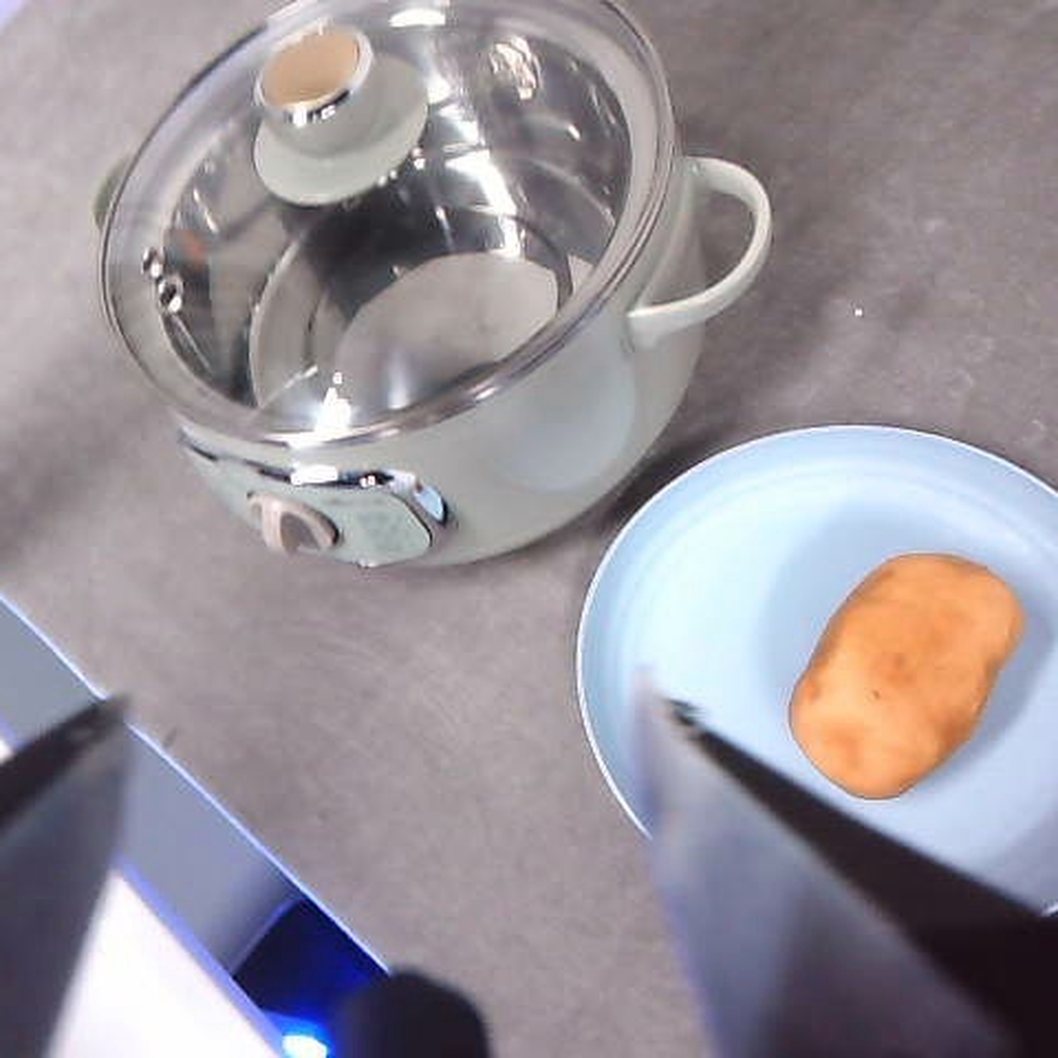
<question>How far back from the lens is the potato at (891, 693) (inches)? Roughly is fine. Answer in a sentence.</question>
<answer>The camera sees the potato at (891, 693) at a depth of 13 inches.</answer>
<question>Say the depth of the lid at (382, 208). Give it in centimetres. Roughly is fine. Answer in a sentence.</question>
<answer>The depth of the lid at (382, 208) is 50 centimetres.</answer>
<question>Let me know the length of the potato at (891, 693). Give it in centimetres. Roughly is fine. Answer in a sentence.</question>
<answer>The longest measurement of the potato at (891, 693) is around 9 centimetres.</answer>
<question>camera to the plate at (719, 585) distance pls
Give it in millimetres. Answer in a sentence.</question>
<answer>Relative to the camera, the plate at (719, 585) sits at a depth of 418 millimetres.</answer>
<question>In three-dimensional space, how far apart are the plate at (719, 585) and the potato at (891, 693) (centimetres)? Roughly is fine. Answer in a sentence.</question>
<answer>The direct distance between the plate at (719, 585) and the potato at (891, 693) works out to 9 centimetres.</answer>
